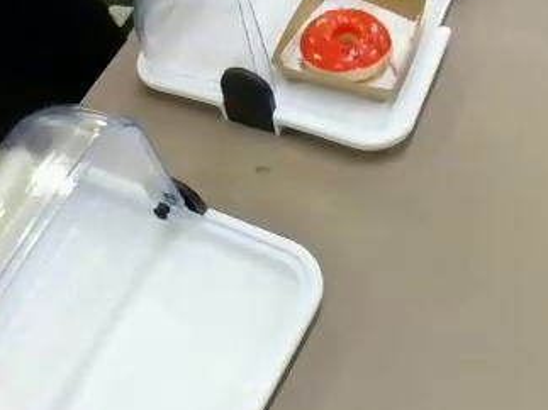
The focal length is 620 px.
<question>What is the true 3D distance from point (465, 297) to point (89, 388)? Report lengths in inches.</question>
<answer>around 13.1 inches</answer>
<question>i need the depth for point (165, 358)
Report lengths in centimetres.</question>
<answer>around 49.7 centimetres</answer>
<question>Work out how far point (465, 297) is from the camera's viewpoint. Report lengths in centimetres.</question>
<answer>around 50.3 centimetres</answer>
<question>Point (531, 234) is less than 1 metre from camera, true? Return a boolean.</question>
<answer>true</answer>
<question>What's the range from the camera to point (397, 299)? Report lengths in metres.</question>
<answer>around 0.509 metres</answer>
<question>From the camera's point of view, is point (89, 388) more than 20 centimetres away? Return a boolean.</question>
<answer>true</answer>
